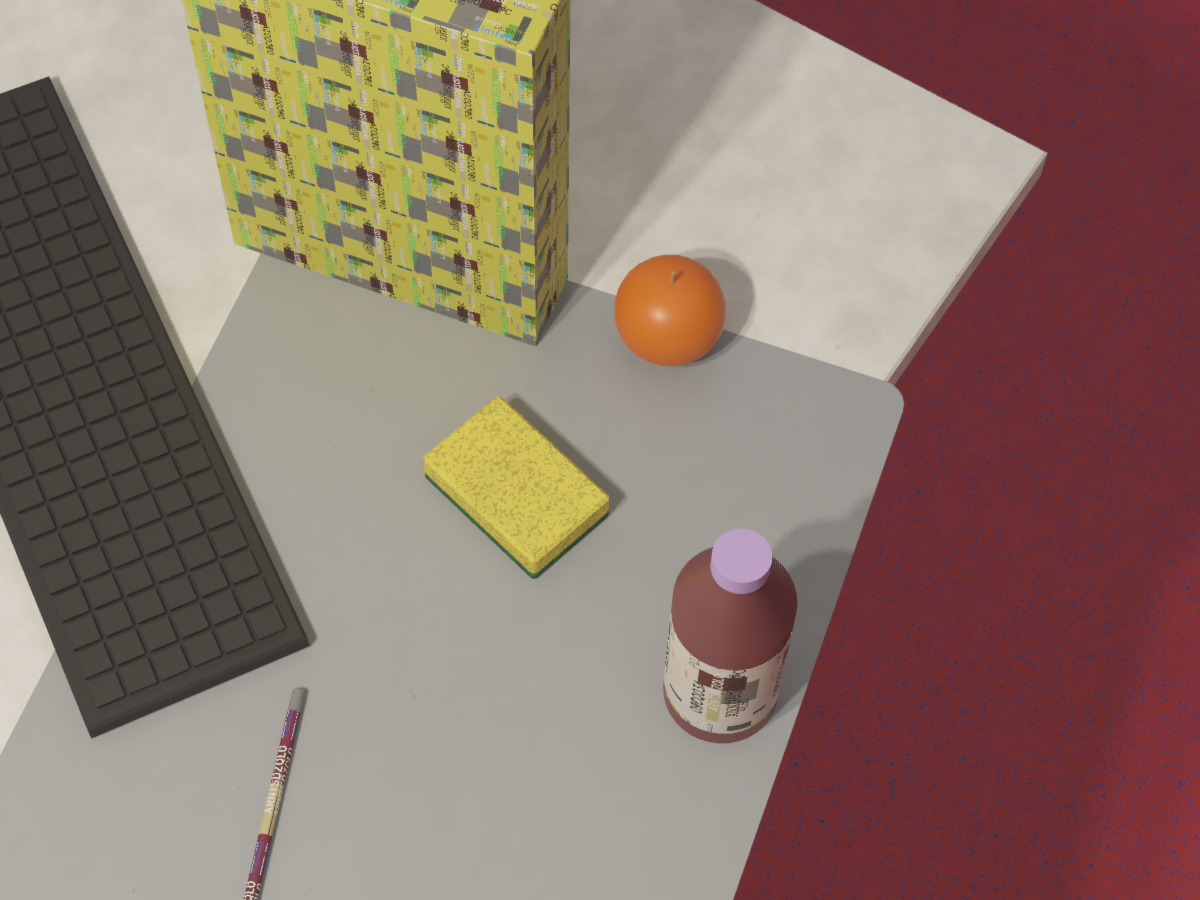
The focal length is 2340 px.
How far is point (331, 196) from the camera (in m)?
1.361
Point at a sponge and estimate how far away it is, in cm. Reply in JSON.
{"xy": [516, 487], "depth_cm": 134.8}
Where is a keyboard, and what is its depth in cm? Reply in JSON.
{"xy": [114, 452], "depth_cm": 136.3}
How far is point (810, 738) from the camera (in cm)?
221.7
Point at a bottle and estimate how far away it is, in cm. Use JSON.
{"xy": [728, 638], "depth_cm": 119.0}
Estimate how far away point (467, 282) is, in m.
1.387
